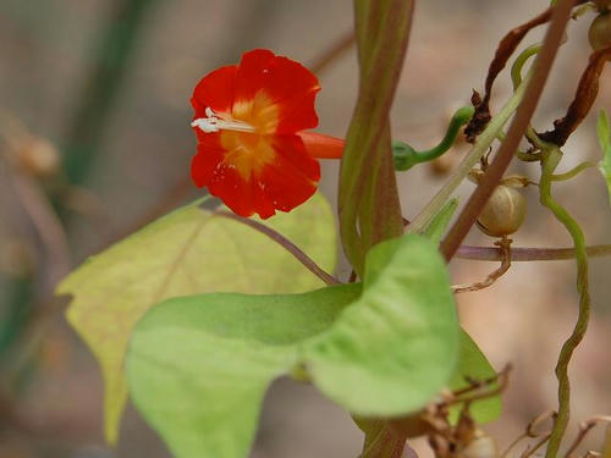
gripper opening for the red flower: 1.9 cm
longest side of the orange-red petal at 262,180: 1.5 cm
